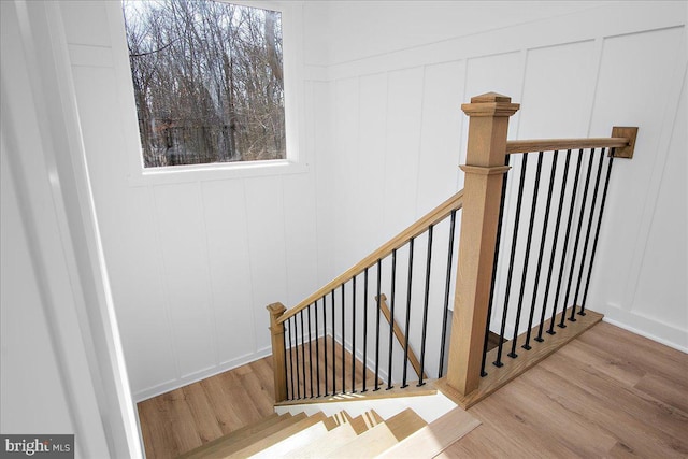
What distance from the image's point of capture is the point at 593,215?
211cm

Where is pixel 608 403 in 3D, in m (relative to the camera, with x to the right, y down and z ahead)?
(1.07, 0.70, 1.49)

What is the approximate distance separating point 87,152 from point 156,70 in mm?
955

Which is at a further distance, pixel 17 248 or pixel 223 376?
pixel 223 376

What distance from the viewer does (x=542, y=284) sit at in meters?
2.44

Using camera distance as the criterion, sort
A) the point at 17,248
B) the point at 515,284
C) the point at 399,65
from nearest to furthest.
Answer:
the point at 17,248, the point at 515,284, the point at 399,65

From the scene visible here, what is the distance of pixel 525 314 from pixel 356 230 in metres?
1.91

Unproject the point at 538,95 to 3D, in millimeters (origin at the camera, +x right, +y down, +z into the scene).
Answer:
(1175, -813, 2238)

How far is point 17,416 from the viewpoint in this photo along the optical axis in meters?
0.40

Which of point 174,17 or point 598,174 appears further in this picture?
point 174,17

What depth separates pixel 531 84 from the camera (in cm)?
226

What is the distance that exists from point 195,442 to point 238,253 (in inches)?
67.7

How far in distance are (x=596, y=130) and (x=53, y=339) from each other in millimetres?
2427

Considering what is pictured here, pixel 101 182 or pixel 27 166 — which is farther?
pixel 101 182

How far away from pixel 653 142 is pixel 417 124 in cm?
162

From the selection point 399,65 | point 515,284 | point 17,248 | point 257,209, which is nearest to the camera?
point 17,248

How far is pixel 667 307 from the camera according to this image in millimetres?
1884

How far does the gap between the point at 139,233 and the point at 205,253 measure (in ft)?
2.03

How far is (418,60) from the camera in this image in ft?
9.65

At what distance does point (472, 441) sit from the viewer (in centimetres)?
132

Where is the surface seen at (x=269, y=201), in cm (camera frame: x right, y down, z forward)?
(-79, -29, 389)

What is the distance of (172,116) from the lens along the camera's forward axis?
3.42 metres

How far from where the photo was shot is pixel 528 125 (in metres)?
2.33
